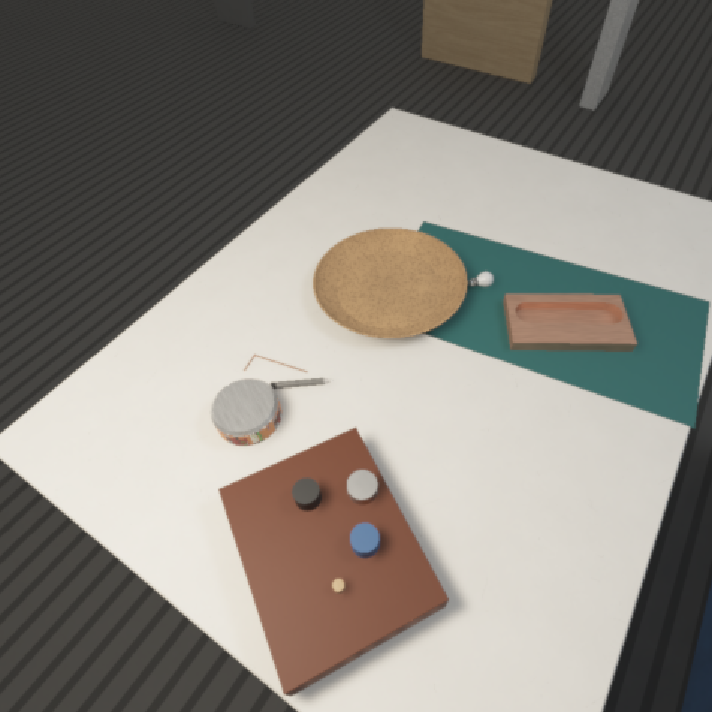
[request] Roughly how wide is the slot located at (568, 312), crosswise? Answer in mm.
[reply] 41 mm
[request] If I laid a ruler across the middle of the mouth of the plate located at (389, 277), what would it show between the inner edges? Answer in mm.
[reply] 231 mm
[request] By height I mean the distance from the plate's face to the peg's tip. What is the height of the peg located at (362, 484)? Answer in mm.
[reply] 16 mm
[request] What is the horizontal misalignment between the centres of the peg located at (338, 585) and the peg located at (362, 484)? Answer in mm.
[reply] 102 mm
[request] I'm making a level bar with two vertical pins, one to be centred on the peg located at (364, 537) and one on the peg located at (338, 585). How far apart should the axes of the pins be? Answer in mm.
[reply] 49 mm
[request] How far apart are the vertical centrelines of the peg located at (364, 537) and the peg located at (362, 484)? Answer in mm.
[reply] 58 mm
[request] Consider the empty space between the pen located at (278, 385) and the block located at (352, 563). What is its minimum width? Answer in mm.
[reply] 97 mm
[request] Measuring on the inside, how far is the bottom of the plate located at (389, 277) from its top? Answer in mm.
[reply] 22 mm
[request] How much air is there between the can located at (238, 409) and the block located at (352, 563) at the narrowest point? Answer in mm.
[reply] 53 mm
